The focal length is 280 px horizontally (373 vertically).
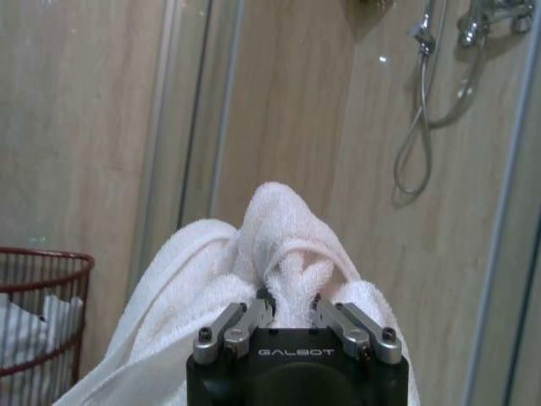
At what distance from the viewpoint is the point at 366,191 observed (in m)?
1.052

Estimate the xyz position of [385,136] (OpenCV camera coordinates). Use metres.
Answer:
(0.421, -0.195, 1.023)

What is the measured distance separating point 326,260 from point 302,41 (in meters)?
0.972

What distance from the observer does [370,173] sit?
1.050 metres

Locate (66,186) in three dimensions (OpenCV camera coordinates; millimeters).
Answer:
(-583, -40, 760)

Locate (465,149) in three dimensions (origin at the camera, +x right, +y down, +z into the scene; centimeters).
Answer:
(57.5, -12.7, 81.5)

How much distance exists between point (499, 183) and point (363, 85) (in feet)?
1.859

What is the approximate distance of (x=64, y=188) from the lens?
759 mm

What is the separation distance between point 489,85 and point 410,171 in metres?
0.275

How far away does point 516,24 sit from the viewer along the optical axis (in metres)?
0.746

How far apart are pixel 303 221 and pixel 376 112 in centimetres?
96.8

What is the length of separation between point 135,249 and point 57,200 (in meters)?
0.225

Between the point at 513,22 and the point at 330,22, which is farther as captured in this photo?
the point at 330,22

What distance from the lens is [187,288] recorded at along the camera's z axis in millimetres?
233

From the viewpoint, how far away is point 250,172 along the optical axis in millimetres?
994

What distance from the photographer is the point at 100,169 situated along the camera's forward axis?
0.786 m

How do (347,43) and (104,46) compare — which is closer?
(104,46)

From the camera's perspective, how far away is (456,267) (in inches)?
31.41

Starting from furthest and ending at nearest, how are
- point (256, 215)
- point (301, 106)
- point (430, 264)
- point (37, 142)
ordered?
point (301, 106)
point (430, 264)
point (37, 142)
point (256, 215)

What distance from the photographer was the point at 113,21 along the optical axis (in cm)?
77.4

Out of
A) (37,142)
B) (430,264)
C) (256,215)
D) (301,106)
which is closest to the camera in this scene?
(256,215)

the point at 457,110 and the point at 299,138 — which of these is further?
the point at 299,138

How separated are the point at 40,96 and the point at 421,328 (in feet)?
3.950
